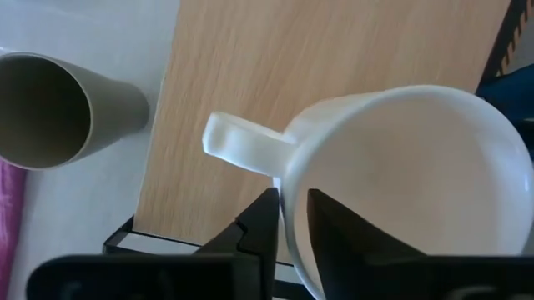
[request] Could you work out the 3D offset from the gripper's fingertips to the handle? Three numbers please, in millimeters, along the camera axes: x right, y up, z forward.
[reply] (-21, 23, -7)
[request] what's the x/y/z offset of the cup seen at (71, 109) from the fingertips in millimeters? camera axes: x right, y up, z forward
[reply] (-195, 59, 140)
